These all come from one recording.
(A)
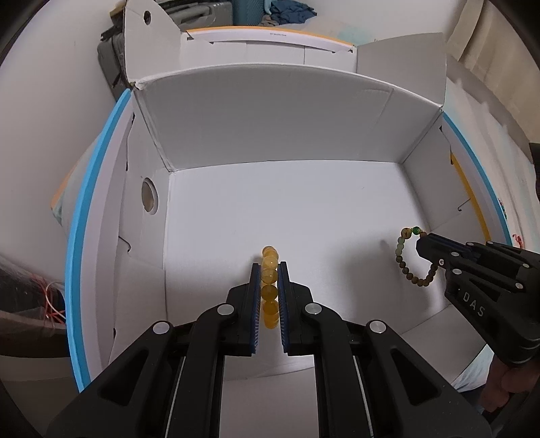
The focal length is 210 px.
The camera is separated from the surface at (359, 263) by 19.4 cm.
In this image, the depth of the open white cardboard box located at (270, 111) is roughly 17.0 cm.
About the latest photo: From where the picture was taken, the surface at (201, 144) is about 19.1 cm away.
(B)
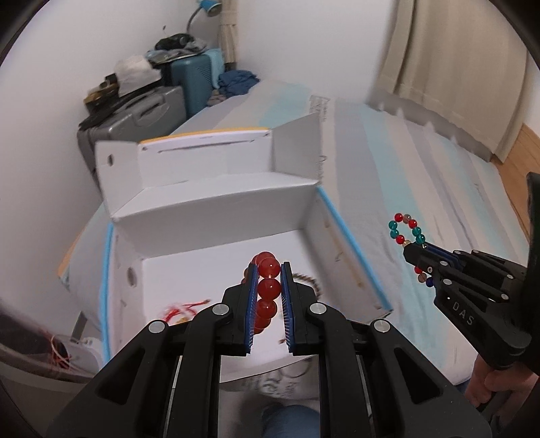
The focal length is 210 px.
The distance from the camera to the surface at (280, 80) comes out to 104.3 cm.
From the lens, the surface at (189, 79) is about 71.4 cm away.
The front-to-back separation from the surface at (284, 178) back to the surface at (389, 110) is 62.4 cm.
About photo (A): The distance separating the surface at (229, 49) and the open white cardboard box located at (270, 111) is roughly 23.3 cm.
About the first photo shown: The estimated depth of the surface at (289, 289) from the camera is 9.3 cm.
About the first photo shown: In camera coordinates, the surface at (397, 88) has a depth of 14.6 cm.
